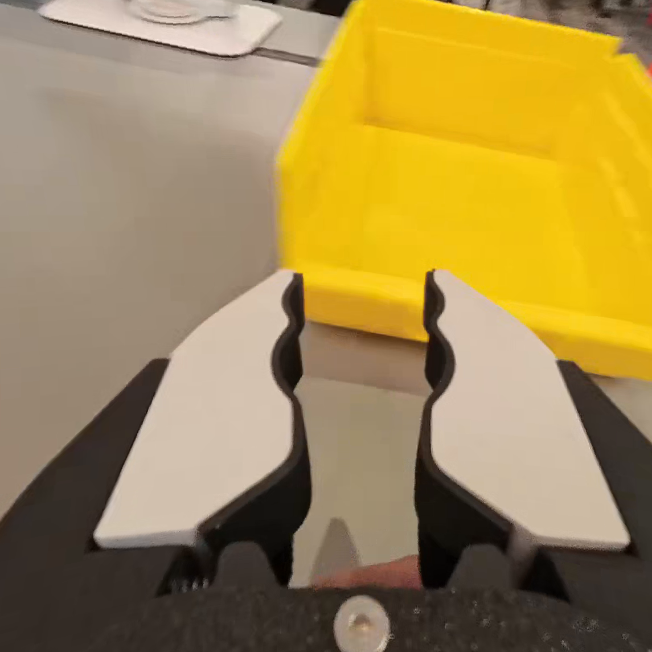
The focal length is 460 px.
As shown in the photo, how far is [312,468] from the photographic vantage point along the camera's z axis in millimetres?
212

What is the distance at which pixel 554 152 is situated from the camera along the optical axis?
1.333 feet

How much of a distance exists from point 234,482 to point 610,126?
1.244ft

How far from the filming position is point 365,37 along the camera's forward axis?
375mm

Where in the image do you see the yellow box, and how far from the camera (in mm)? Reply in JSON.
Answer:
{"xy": [523, 242], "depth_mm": 328}

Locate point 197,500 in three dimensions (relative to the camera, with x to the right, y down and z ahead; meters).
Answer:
(-0.018, 0.025, 0.069)

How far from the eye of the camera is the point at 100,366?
239mm

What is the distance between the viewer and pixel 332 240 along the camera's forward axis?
282 mm

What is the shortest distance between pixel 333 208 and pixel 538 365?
8.39 inches

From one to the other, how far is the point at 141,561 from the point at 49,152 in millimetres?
373

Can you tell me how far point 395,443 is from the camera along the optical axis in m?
0.222

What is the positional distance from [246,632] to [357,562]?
0.499 ft

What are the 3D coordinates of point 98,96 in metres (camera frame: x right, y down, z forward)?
(-0.194, -0.200, 0.412)

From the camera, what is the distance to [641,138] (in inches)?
11.05

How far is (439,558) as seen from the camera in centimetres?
18.8
